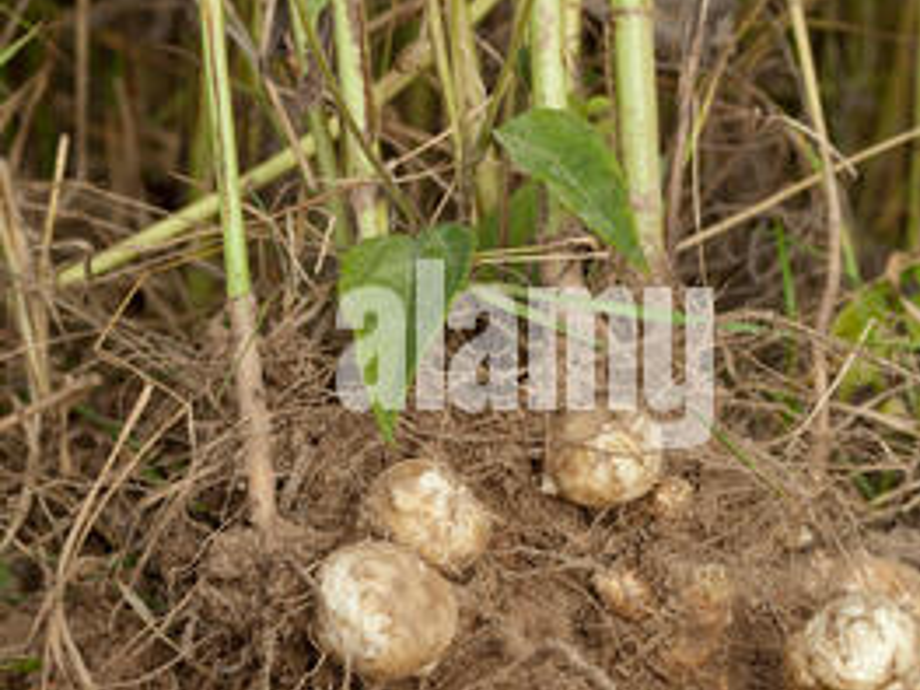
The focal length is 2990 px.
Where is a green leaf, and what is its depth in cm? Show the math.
Position in the image: (400, 306)
Endpoints: (383, 432), (435, 225)
Apparent size = √((435 − 383)² + (432 − 225)²) = 213 px
Real size ≈ 6.7 cm
Depth = focal length × real size / apparent size = 2990 × 6.7 / 213 = 94.1 cm
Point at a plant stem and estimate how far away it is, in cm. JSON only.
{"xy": [309, 15], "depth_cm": 94.2}
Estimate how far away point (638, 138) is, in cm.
105.4
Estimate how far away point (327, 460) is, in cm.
100.8
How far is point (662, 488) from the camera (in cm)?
99.9
